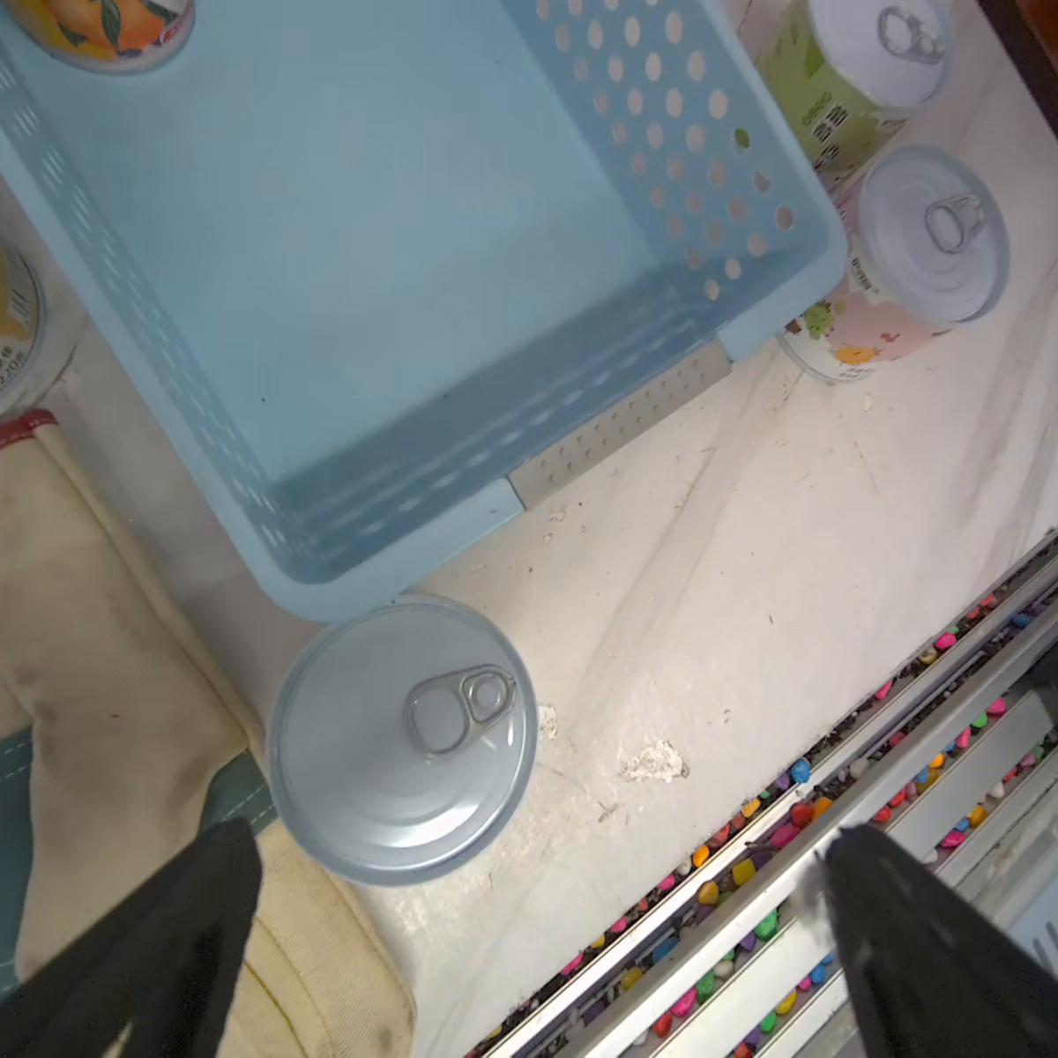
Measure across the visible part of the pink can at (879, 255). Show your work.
True size ≈ 6.8 cm
Opposite edges: (846, 190), (925, 344)
Size in the image = √((925 − 846)² + (344 − 190)²) = 173 px
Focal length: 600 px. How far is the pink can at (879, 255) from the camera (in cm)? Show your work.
Distance from the camera = focal length × true size / size in the image = 600 × 6.8 / 173 = 23.6 cm
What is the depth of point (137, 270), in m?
0.218
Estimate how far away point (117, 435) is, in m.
0.214
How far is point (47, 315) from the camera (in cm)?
21.3
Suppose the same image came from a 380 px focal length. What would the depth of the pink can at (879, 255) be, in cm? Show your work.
Distance from the camera = focal length × true size / size in the image = 380 × 6.8 / 173 = 14.9 cm
